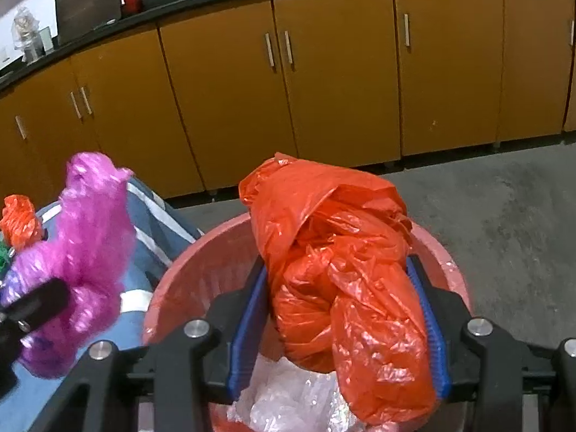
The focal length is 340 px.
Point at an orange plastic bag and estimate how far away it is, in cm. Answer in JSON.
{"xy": [333, 231], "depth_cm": 11.1}
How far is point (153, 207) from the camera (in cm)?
49.1
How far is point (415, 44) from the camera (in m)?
1.008
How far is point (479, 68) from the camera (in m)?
1.071
